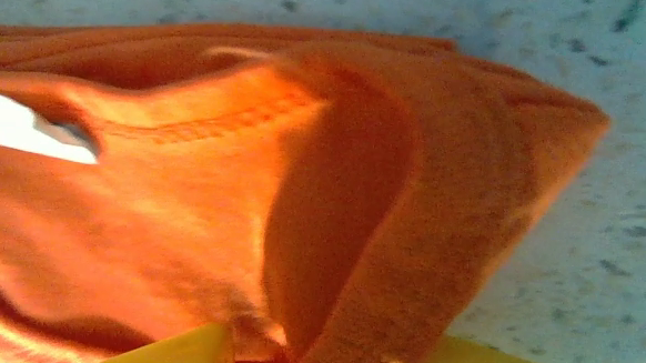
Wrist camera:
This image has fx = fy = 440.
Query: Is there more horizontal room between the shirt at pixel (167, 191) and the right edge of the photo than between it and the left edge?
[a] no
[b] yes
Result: [b] yes
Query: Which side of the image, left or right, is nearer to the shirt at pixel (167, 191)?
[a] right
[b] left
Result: [b] left
